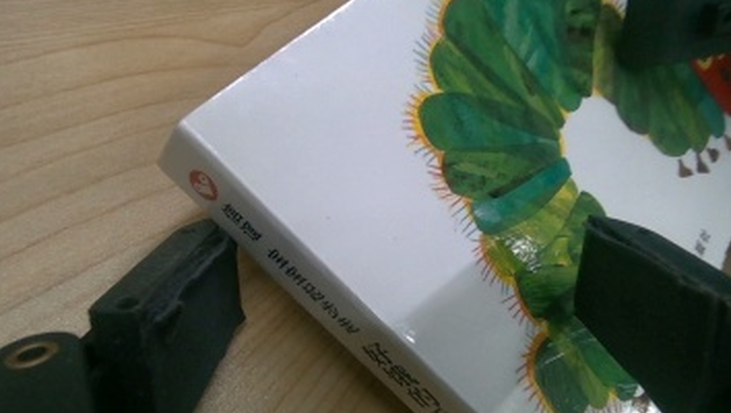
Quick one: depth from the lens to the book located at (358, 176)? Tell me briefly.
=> Close to 82 mm.
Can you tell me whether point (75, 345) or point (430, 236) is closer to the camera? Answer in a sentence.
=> That would be point (75, 345).
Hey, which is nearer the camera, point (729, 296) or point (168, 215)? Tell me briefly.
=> Going with point (729, 296).
